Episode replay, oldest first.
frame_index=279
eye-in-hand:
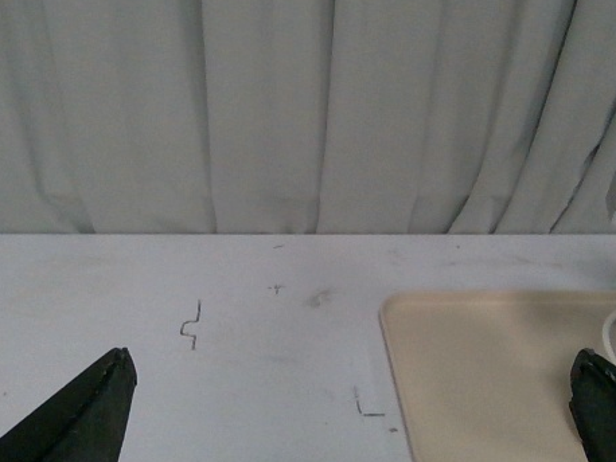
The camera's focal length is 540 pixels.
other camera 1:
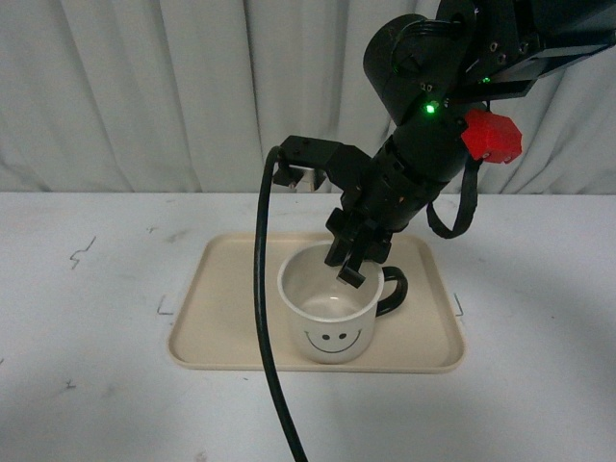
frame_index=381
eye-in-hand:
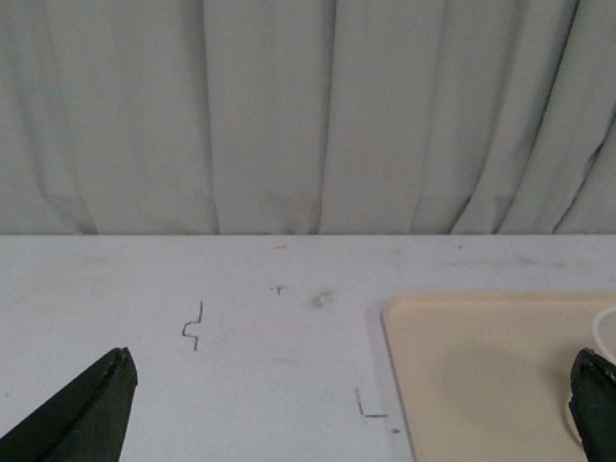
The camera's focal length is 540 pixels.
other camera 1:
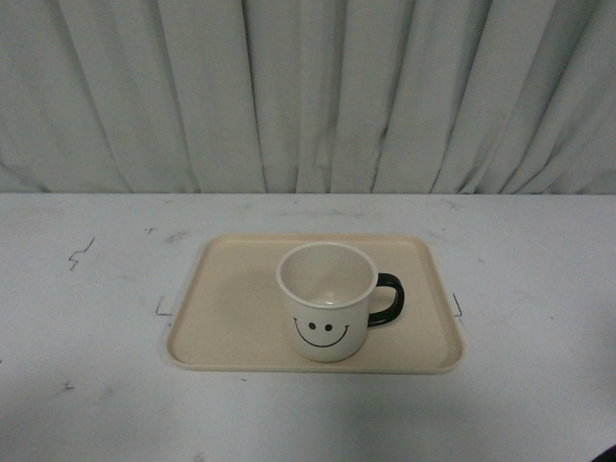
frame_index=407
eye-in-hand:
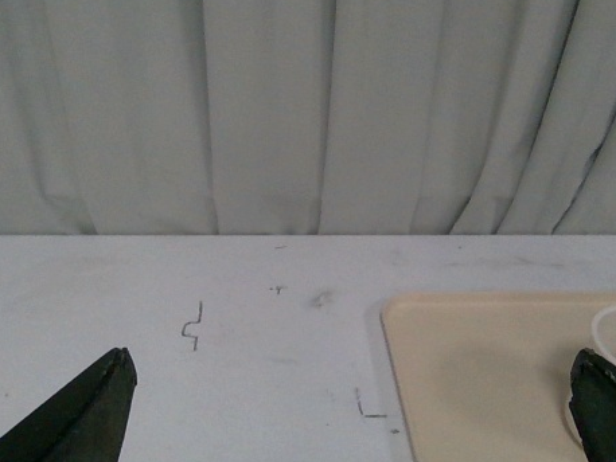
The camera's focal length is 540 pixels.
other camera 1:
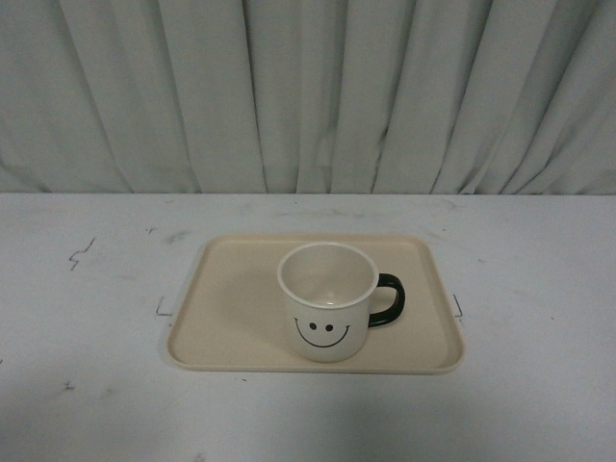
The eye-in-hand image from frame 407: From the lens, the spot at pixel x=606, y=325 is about 16 inches away.
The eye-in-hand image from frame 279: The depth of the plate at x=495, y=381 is 17 inches.
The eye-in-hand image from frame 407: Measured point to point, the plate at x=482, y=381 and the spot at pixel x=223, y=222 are 13 inches apart.
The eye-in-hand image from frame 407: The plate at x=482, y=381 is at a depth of 17 inches.
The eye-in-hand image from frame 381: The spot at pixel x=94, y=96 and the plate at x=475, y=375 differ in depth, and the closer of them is the plate at x=475, y=375.
